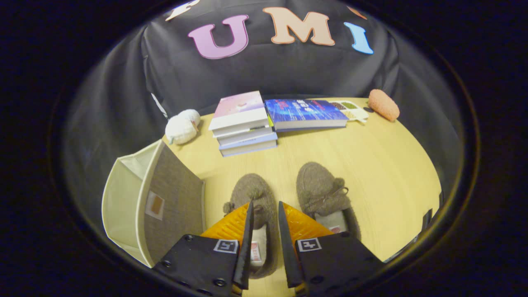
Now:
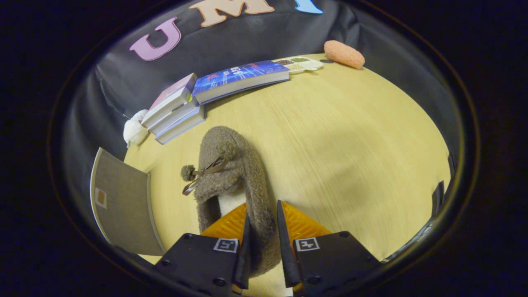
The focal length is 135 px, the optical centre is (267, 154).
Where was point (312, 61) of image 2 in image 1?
[359, 109]
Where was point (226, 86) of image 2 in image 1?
[303, 122]
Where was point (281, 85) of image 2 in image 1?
[339, 130]
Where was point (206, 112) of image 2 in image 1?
[276, 138]
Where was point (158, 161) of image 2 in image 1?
[218, 171]
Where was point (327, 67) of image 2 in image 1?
[370, 118]
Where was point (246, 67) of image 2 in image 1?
[311, 103]
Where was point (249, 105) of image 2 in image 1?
[318, 144]
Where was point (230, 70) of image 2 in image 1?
[298, 103]
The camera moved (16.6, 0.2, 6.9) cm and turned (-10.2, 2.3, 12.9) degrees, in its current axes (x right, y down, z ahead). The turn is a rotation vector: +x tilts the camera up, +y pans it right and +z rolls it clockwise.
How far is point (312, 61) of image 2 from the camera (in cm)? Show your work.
In image 1: (359, 109)
Lens distortion: too large to triangulate
Estimated depth ≈ 38.2 cm
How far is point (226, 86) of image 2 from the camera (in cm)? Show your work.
In image 1: (303, 122)
Lens distortion: too large to triangulate
Estimated depth ≈ 30.0 cm
